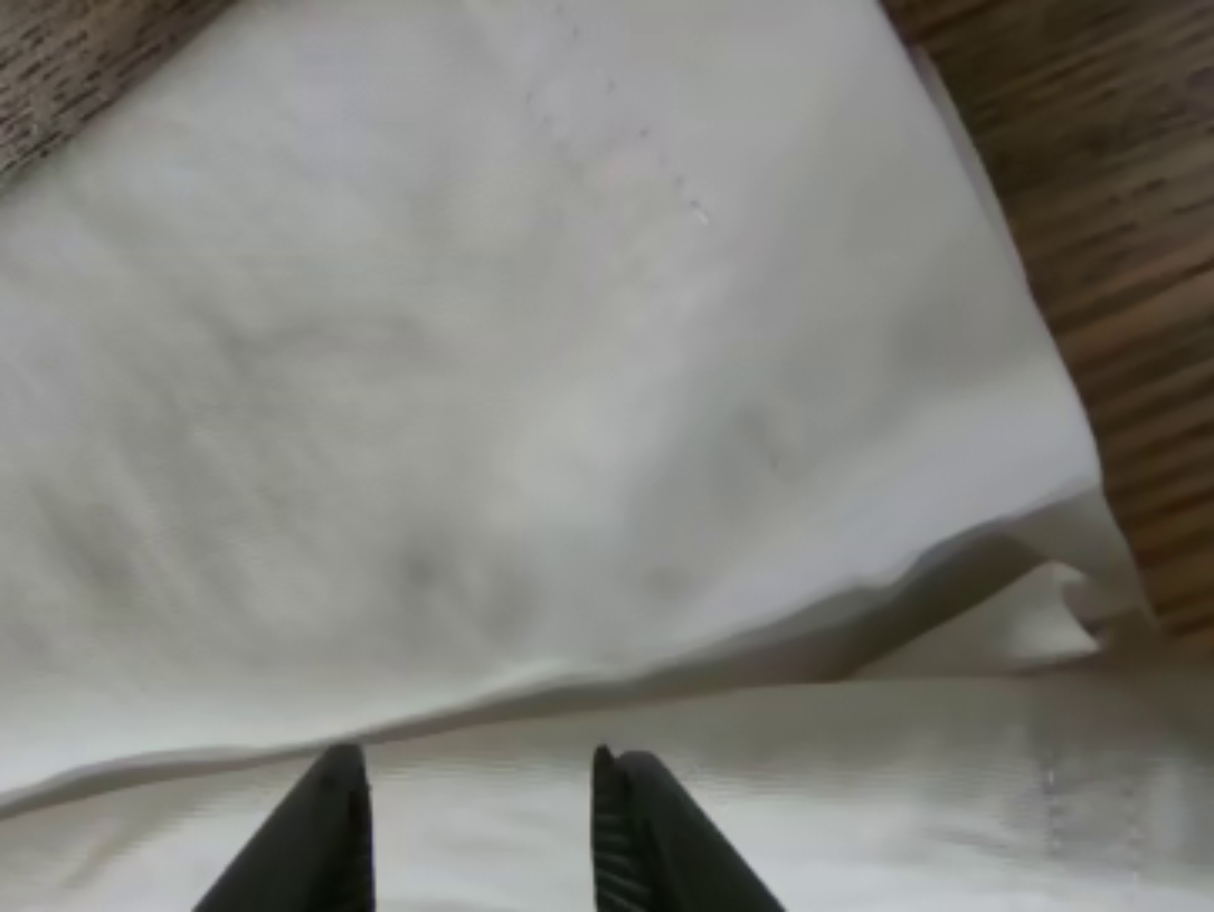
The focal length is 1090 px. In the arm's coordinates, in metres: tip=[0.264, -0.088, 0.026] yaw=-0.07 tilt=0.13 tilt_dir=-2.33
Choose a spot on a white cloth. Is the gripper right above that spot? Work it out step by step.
White cloth: pixel (484, 380)
Where the gripper would land: (532, 559)
Offset right in the picture ~ -0.006 m
Offset up in the picture ~ 0.023 m
Picture right, in the arm's axes = (cos(yaw), sin(yaw)) = (cos(-0.07), sin(-0.07)) = (0.998, -0.070)
Picture up, in the arm's axes = (-sin(yaw), cos(yaw)) = (0.070, 0.998)
Move = offset right * picture right + offset up * picture up = -0.006 * (0.998, -0.070) + 0.023 * (0.070, 0.998) = (-0.004, 0.023) m
Goal = tip + move = (0.264, -0.088) + (-0.004, 0.023) = (0.260, -0.065) m
Distance to move = sqrt((-0.004)**2 + 0.023**2) = 0.023 m
Lined up (within 0.02 m)? 0.023 >= 0.02, so no
